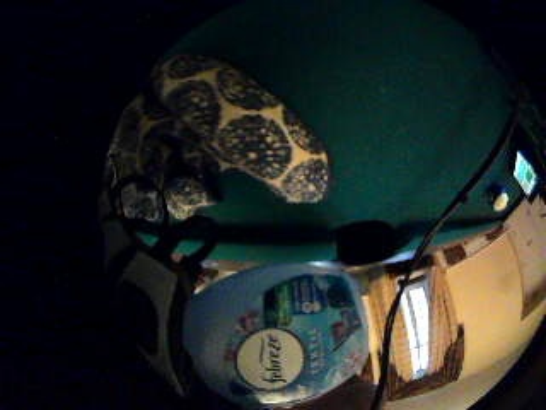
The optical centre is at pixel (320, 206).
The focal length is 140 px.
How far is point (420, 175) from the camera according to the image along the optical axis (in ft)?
0.407

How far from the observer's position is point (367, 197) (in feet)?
0.492

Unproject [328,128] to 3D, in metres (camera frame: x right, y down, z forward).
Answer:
(0.006, -0.057, 0.092)

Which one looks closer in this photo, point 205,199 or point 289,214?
point 205,199

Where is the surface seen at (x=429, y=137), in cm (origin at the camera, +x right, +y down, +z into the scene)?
(9.8, -6.2, 9.0)

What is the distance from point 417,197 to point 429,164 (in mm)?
51

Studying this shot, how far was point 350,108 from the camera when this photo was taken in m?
0.079

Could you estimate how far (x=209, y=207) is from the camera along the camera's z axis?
14.1 centimetres

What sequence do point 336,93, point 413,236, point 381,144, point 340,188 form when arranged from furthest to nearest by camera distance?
point 413,236
point 340,188
point 381,144
point 336,93

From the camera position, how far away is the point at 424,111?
0.239 feet

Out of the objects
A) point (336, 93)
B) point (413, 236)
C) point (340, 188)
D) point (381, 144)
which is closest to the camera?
point (336, 93)

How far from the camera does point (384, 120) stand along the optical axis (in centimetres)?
8.5

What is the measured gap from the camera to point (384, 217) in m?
0.182

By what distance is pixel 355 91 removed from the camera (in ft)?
0.227

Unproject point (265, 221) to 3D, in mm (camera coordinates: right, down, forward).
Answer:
(-70, 18, 169)

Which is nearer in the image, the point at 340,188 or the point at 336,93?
the point at 336,93

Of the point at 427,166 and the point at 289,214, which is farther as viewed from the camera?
the point at 289,214

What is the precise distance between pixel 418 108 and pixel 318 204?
0.443 feet

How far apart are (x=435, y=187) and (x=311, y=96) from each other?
0.570 feet

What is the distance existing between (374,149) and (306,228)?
0.430ft

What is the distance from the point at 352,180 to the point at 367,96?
0.077 metres

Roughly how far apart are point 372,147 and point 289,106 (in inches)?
2.84

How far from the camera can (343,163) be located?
4.57 inches
